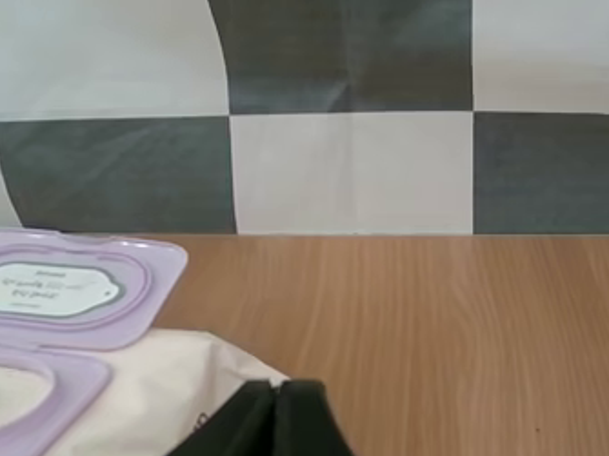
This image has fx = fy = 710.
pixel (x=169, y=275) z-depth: 30 cm
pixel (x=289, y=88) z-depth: 44 cm
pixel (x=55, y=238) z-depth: 33 cm
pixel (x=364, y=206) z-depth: 47 cm
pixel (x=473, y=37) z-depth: 40 cm
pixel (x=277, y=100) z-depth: 45 cm
